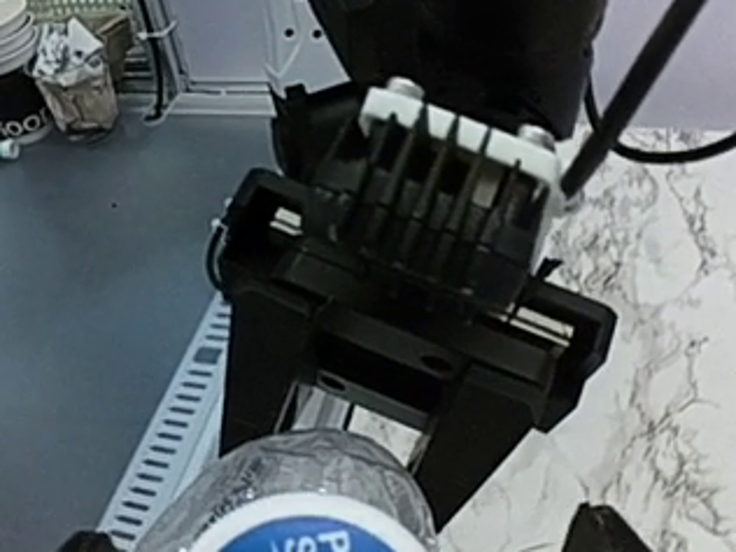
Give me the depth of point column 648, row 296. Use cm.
about 54.6 cm
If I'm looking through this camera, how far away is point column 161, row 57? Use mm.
about 797 mm
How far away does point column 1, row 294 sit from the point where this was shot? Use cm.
about 63.0 cm
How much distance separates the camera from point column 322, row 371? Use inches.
about 8.6 in
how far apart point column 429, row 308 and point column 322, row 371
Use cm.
about 4.4 cm
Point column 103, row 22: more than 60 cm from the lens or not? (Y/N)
Y
